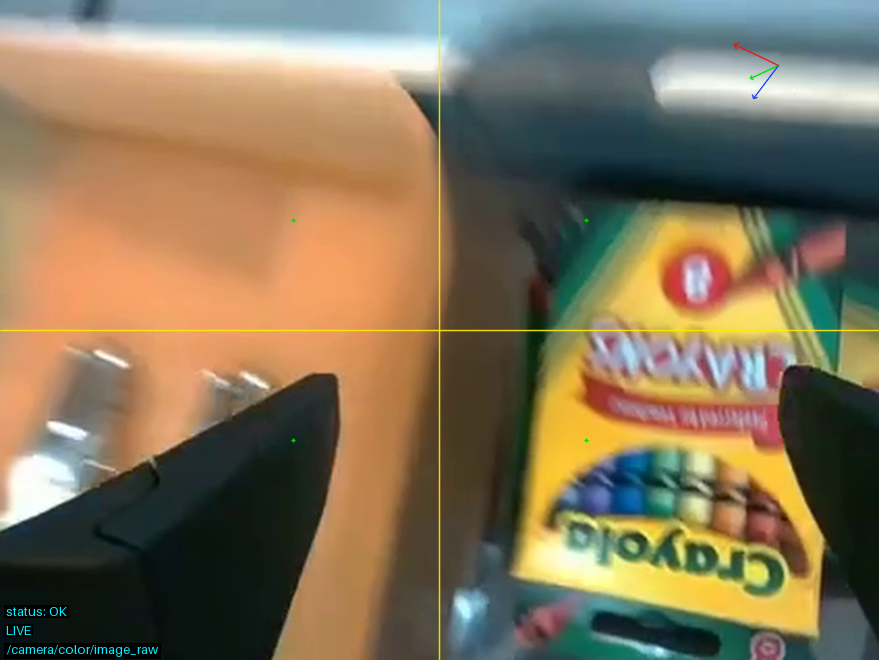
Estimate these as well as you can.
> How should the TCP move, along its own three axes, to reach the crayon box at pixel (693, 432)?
right: 3.3 cm, down: 3.4 cm and forward: 4.7 cm
